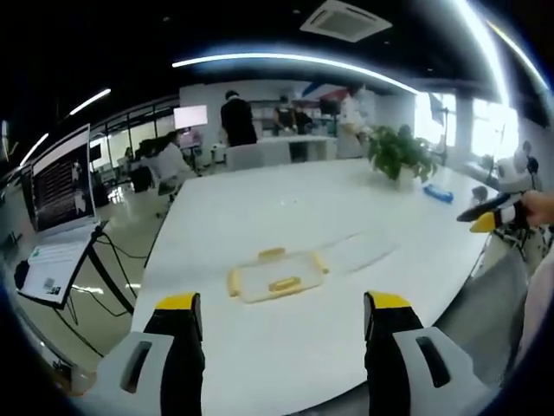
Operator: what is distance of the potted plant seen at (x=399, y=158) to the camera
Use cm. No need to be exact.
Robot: Approximately 70 cm.
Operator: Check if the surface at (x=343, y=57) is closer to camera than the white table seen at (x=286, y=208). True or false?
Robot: False.
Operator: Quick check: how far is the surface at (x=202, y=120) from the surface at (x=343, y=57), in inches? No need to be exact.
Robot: Approximately 135 in.
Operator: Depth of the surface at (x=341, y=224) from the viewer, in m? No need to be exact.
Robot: Approximately 0.54 m.
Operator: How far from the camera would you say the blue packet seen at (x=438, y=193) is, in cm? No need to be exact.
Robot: Approximately 65 cm.
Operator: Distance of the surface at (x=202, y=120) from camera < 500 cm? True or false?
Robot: True.
